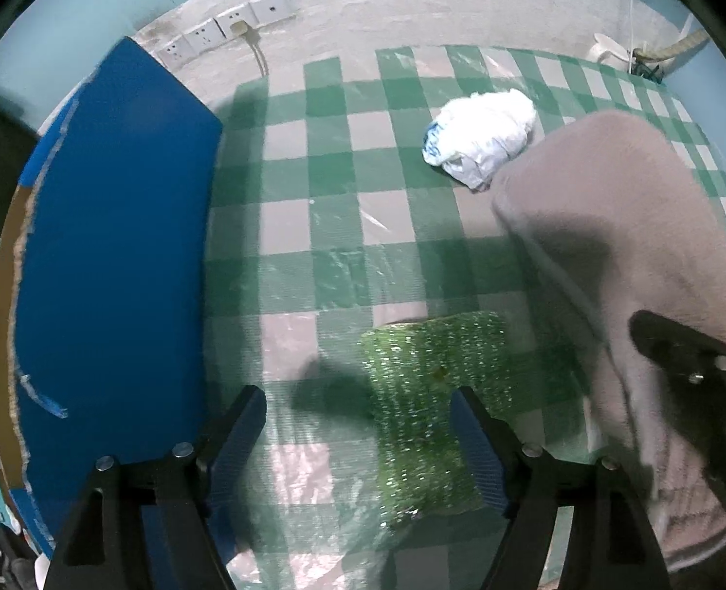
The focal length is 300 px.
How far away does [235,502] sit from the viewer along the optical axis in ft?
0.420

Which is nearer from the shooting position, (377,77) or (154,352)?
(154,352)

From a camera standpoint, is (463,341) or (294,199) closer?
(463,341)

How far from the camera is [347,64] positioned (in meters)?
0.186

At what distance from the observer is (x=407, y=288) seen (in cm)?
15.9

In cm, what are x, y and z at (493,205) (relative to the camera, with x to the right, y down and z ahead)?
(8.0, -5.6, 16.6)

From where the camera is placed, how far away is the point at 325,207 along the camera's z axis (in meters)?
0.171

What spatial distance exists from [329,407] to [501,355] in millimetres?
92

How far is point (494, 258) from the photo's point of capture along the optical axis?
16.1cm

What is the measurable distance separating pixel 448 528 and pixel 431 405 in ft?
0.248

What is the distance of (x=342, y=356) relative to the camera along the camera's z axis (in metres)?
0.150

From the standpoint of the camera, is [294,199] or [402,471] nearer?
[402,471]

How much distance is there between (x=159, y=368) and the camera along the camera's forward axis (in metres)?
0.113

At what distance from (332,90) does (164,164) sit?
0.438 ft

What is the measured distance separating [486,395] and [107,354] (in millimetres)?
171

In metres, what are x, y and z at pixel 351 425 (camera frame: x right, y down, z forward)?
(-0.006, 0.066, 0.141)

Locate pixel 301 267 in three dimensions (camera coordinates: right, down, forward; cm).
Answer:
(-3.4, -1.5, 16.1)

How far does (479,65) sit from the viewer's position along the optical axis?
0.177 metres

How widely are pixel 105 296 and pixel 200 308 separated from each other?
66 mm

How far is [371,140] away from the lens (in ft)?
0.592

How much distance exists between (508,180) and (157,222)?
7.23 inches
